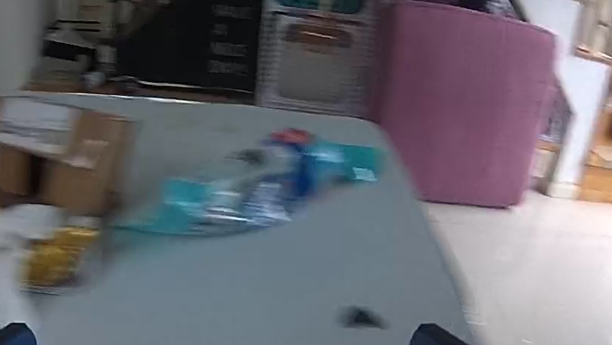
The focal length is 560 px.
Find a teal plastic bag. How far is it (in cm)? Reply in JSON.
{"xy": [247, 195], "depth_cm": 44.9}
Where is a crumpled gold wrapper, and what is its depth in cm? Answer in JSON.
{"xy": [60, 260], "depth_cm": 36.7}
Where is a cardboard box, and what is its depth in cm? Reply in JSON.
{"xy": [62, 157], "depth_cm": 42.1}
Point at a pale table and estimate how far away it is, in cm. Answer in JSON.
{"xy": [224, 327], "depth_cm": 36.3}
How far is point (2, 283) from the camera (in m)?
0.334
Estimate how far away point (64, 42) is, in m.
2.413
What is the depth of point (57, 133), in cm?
42.8
